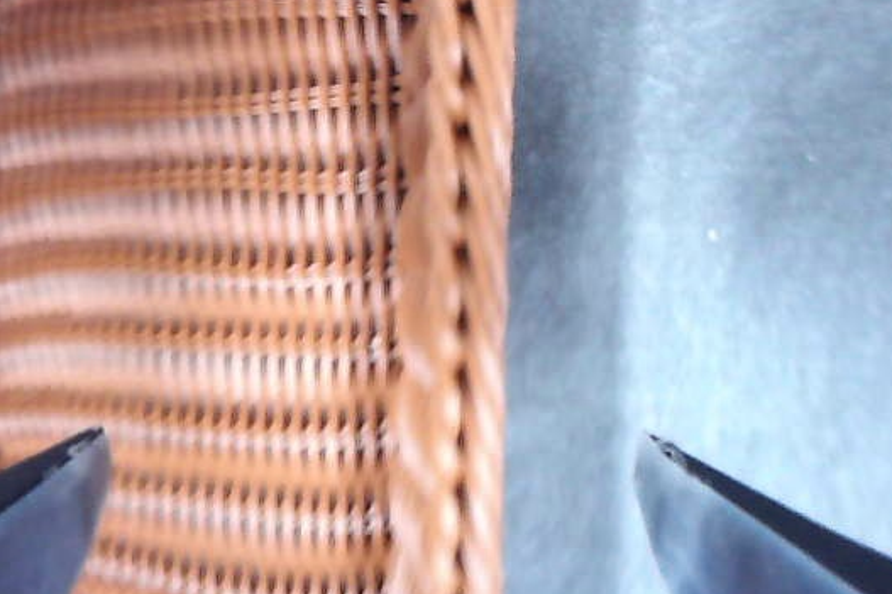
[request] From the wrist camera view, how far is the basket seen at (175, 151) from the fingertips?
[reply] 12.1 cm
